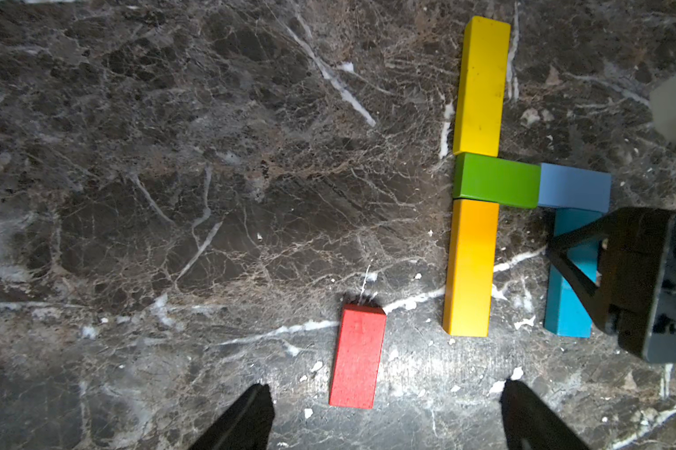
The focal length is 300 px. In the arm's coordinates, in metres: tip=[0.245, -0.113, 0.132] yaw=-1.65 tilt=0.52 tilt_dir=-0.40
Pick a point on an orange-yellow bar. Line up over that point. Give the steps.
Orange-yellow bar: at (471, 266)
Going straight down, the gripper lands at: (354, 309)
Error right in the picture ≈ 0.083 m
Error up in the picture ≈ 0.026 m
Picture right, in the arm's axes = (cos(yaw), sin(yaw)) = (cos(-1.65), sin(-1.65)) = (-0.079, -0.997)
Picture up, in the arm's axes = (-sin(yaw), cos(yaw)) = (0.997, -0.079)
Move = error right · picture right + error up · picture up = 0.083 · (-0.079, -0.997) + 0.026 · (0.997, -0.079) = (0.019, -0.085) m
Target = tip + move = (0.245, -0.113) + (0.019, -0.085) = (0.264, -0.198) m
Length of the move = √(0.019² + (-0.085)²) = 0.087 m
Lined up before moving (within 0.02 m)? 0.087 ≥ 0.02, so no
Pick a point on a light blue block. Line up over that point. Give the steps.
Light blue block: at (573, 186)
Going straight down, the gripper lands at: (354, 309)
Error right in the picture ≈ 0.163 m
Error up in the picture ≈ 0.080 m
Picture right, in the arm's axes = (cos(yaw), sin(yaw)) = (cos(-1.65), sin(-1.65)) = (-0.079, -0.997)
Picture up, in the arm's axes = (-sin(yaw), cos(yaw)) = (0.997, -0.079)
Move = error right · picture right + error up · picture up = 0.163 · (-0.079, -0.997) + 0.080 · (0.997, -0.079) = (0.067, -0.169) m
Target = tip + move = (0.245, -0.113) + (0.067, -0.169) = (0.312, -0.282) m
Length of the move = √(0.067² + (-0.169)²) = 0.182 m
Lined up before moving (within 0.02 m)? 0.182 ≥ 0.02, so no
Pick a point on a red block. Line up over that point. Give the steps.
Red block: at (358, 356)
Going straight down, the gripper lands at: (354, 309)
Error right in the picture ≈ 0.003 m
Error up in the picture ≈ -0.029 m
Picture right, in the arm's axes = (cos(yaw), sin(yaw)) = (cos(-1.65), sin(-1.65)) = (-0.079, -0.997)
Picture up, in the arm's axes = (-sin(yaw), cos(yaw)) = (0.997, -0.079)
Move = error right · picture right + error up · picture up = 0.003 · (-0.079, -0.997) + (-0.029) · (0.997, -0.079) = (-0.029, -0.001) m
Target = tip + move = (0.245, -0.113) + (-0.029, -0.001) = (0.216, -0.114) m
Length of the move = √((-0.029)² + (-0.001)²) = 0.029 m
Lined up before moving (within 0.02 m)? 0.029 ≥ 0.02, so no
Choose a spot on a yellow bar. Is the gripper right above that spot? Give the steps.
Yellow bar: at (483, 87)
Going straight down, the gripper lands at: (354, 309)
Error right in the picture ≈ 0.092 m
Error up in the picture ≈ 0.145 m
Picture right, in the arm's axes = (cos(yaw), sin(yaw)) = (cos(-1.65), sin(-1.65)) = (-0.079, -0.997)
Picture up, in the arm's axes = (-sin(yaw), cos(yaw)) = (0.997, -0.079)
Move = error right · picture right + error up · picture up = 0.092 · (-0.079, -0.997) + 0.145 · (0.997, -0.079) = (0.137, -0.103) m
Target = tip + move = (0.245, -0.113) + (0.137, -0.103) = (0.382, -0.216) m
Length of the move = √(0.137² + (-0.103)²) = 0.171 m
Lined up (within 0.02 m)? 0.171 ≥ 0.02, so no
